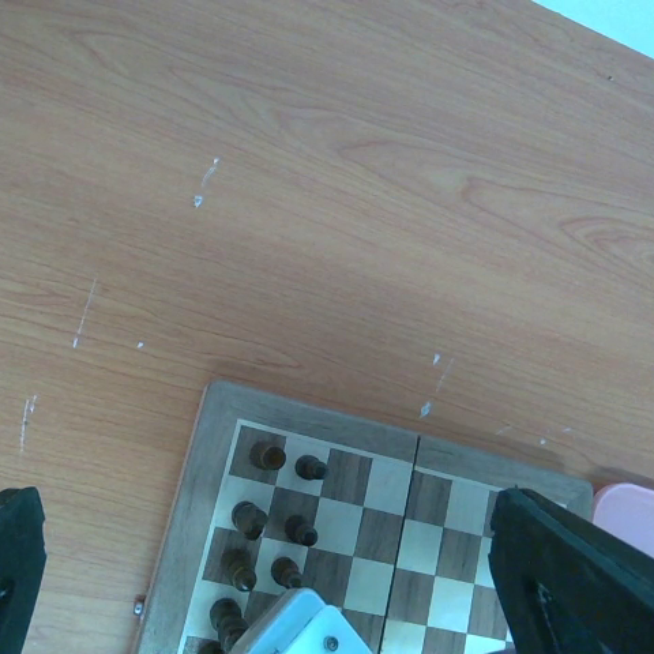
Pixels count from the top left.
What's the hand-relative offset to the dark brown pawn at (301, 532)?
Right: 1.9 cm; down: 15.9 cm; forward: 15.3 cm.

